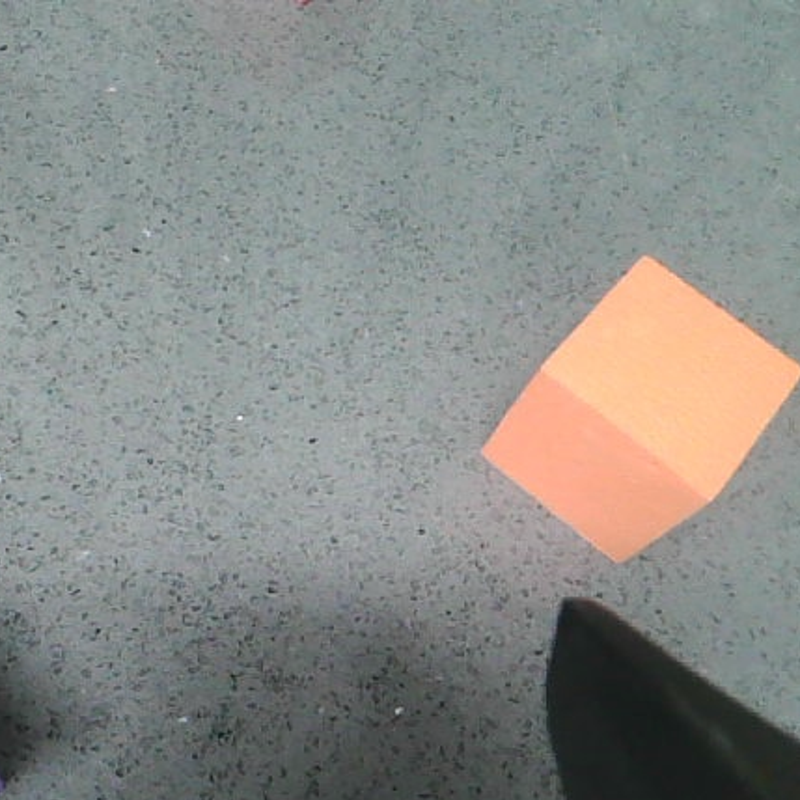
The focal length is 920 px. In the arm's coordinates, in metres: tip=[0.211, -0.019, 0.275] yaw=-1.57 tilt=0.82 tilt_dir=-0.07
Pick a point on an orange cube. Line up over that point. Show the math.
Orange cube: pixel (644, 411)
Going straight down, the gripper lands at: (250, 798)
Gap right in the picture ≈ 0.114 m
Gap up in the picture ≈ 0.099 m
Picture right, in the arm's axes = (cos(yaw), sin(yaw)) = (cos(-1.57), sin(-1.57)) = (0.001, -1.000)
Picture up, in the arm's axes = (-sin(yaw), cos(yaw)) = (1.000, 0.001)
Move = gap right · picture right + gap up · picture up = 0.114 · (0.001, -1.000) + 0.099 · (1.000, 0.001) = (0.099, -0.114) m
Target = tip + move = (0.211, -0.019) + (0.099, -0.114) = (0.310, -0.133) m
Distance to move = √(0.099² + (-0.114)²) = 0.151 m
Lined up before moving (within 0.02 m)? 0.151 ≥ 0.02, so no
